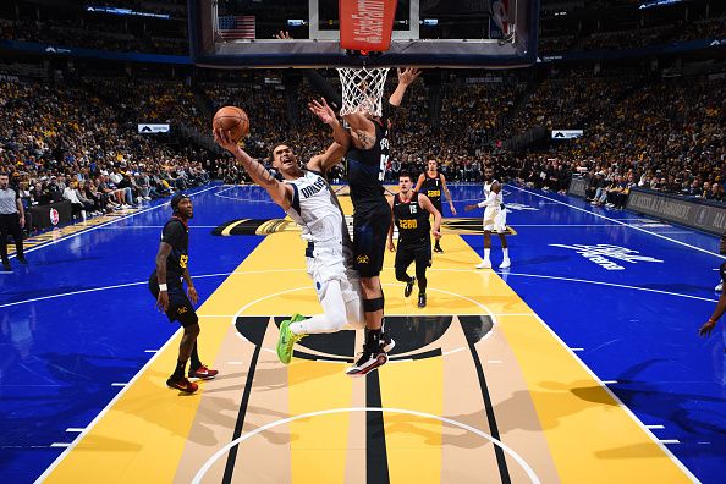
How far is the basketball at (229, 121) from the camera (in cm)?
452.3
